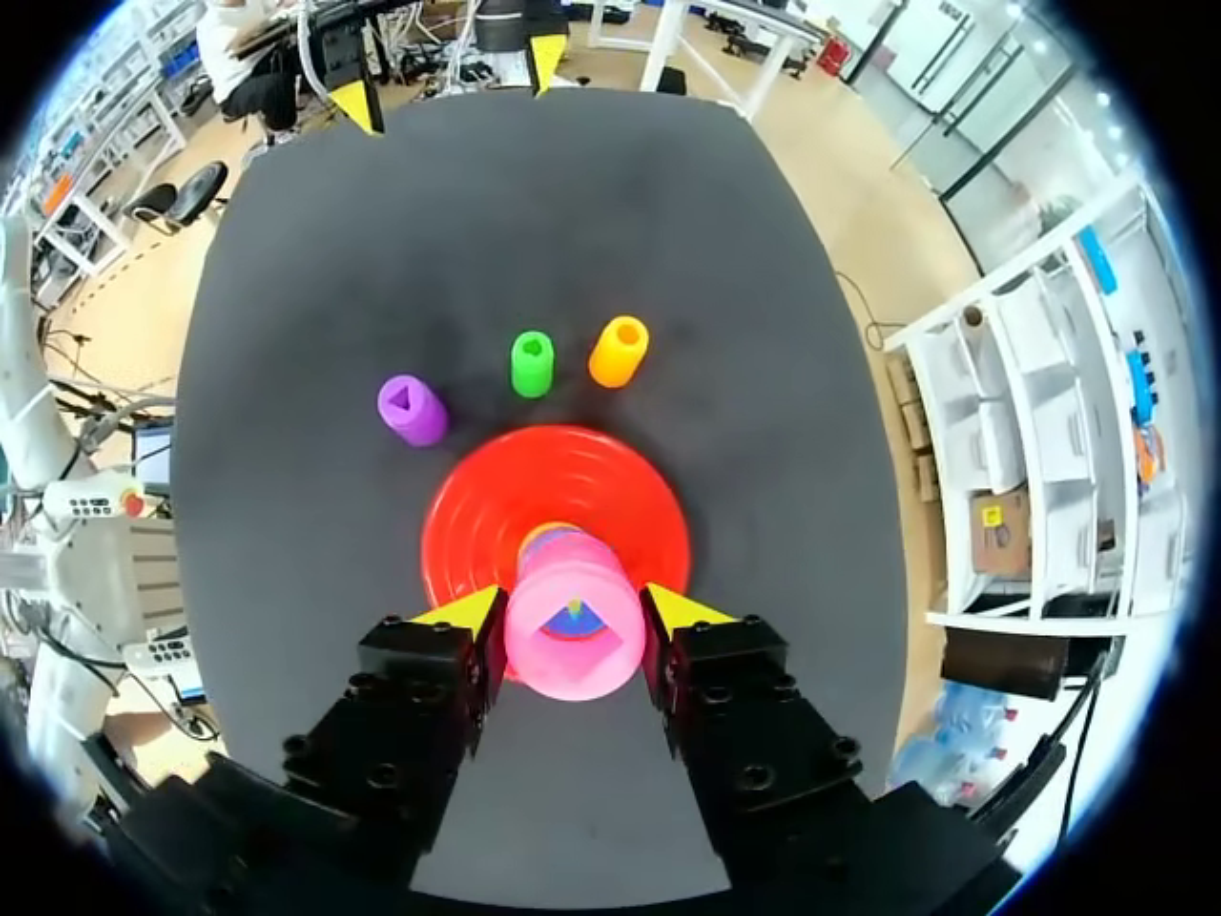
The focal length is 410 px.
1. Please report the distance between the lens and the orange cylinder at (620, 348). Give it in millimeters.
234 millimeters
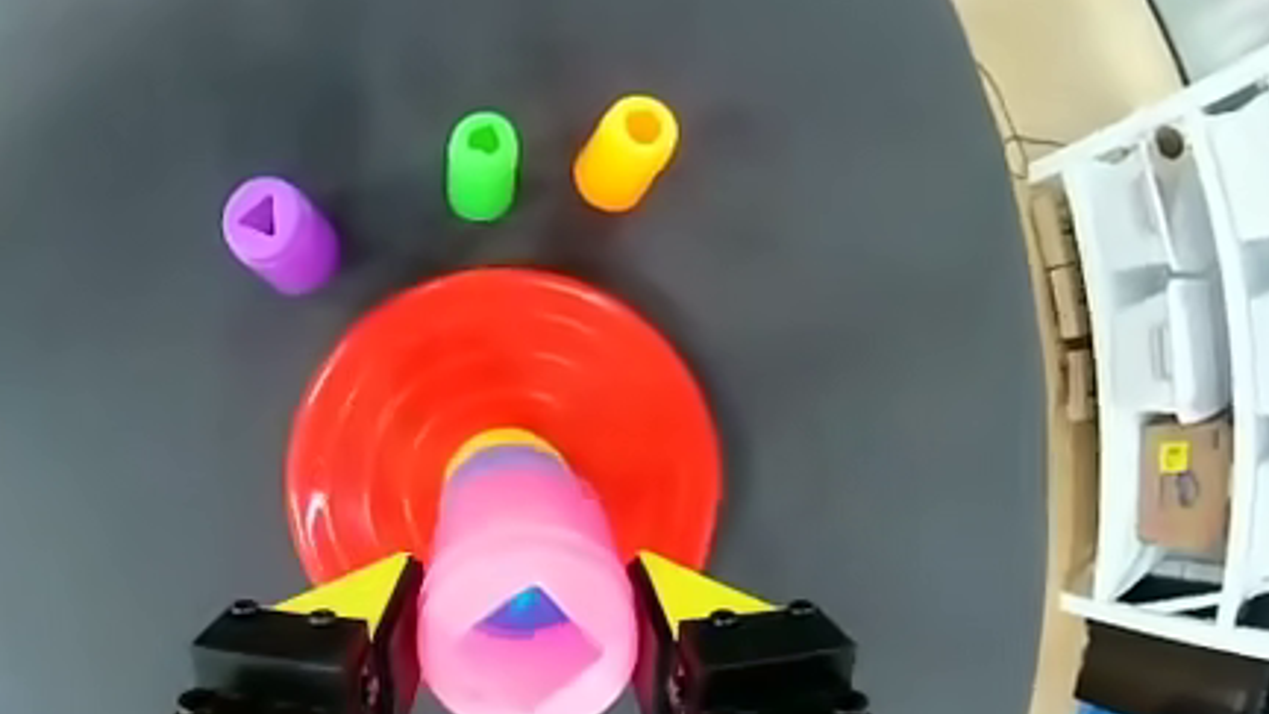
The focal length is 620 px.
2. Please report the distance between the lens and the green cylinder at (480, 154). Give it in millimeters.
204 millimeters
